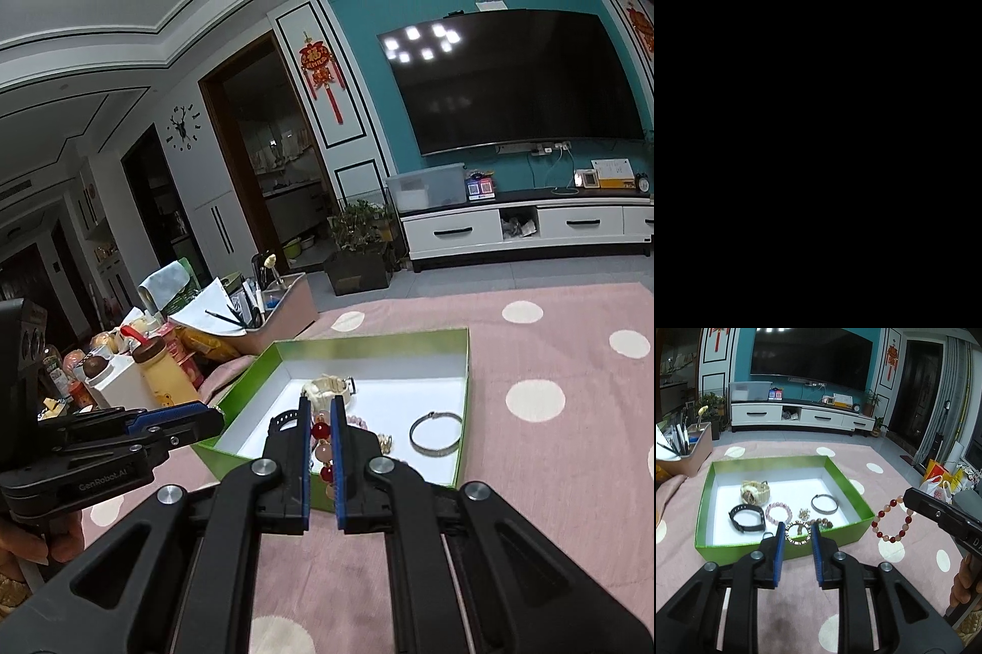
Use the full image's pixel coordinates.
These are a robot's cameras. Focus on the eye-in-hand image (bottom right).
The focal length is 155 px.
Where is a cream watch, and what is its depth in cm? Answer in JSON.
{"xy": [754, 492], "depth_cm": 28.7}
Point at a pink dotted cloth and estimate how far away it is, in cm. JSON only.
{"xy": [914, 566], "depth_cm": 22.6}
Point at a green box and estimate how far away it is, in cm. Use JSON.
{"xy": [862, 503], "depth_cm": 26.3}
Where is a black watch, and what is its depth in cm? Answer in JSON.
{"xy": [747, 518], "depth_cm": 28.5}
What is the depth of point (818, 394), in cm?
188.8
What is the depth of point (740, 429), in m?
1.720
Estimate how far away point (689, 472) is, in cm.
34.1
